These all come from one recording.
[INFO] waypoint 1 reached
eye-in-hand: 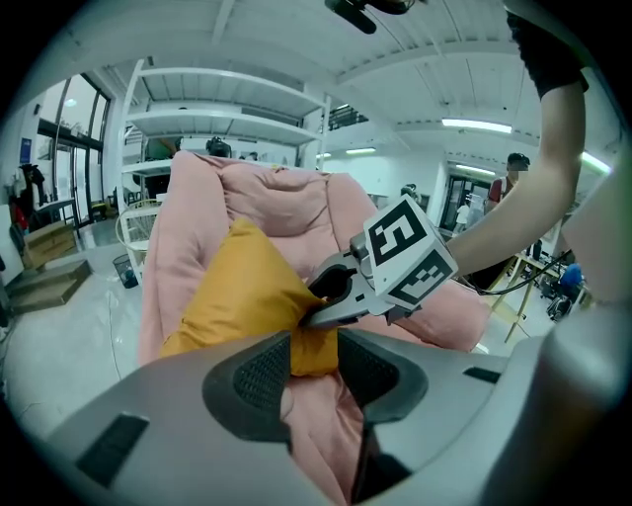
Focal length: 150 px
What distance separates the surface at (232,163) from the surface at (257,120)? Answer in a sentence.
The straight-line distance between the surface at (232,163) and the surface at (257,120) is 121.6 cm.
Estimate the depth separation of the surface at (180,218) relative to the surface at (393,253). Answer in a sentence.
Subtracting the depth of the surface at (393,253) from that of the surface at (180,218) gives 8.3 cm.
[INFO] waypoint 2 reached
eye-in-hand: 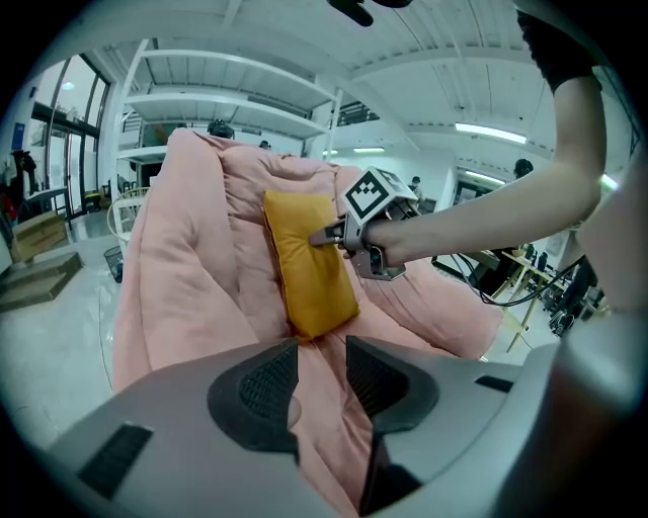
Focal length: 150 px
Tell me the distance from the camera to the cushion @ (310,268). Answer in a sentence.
The distance between the camera and the cushion @ (310,268) comes out to 31.9 cm.
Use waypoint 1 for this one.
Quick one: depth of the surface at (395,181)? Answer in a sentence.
The range from the camera to the surface at (395,181) is 408.0 cm.
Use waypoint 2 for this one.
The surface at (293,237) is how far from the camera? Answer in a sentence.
The range from the camera to the surface at (293,237) is 30.9 cm.
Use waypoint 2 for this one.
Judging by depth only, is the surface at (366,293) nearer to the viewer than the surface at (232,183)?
nope
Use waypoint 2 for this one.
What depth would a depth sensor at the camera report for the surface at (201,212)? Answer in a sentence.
The camera sees the surface at (201,212) at a depth of 21.0 cm.
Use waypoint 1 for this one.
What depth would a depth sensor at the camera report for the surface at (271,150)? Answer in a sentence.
The distance between the lens and the surface at (271,150) is 176.7 cm.
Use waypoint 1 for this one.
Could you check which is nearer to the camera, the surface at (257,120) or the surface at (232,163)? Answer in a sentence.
Between the surface at (232,163) and the surface at (257,120), the nearer to the camera turns out to be the surface at (232,163).
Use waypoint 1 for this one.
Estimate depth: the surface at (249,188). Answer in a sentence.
Relative to the camera, the surface at (249,188) sits at a depth of 36.6 cm.
